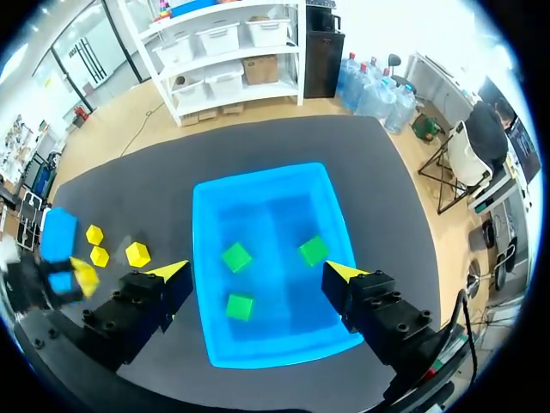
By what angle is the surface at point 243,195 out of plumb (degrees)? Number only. 0
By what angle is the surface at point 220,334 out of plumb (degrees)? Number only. 2
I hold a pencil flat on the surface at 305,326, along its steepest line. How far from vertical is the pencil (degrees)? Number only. 88
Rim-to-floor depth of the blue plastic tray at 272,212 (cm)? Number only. 7.0
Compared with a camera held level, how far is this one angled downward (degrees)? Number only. 68
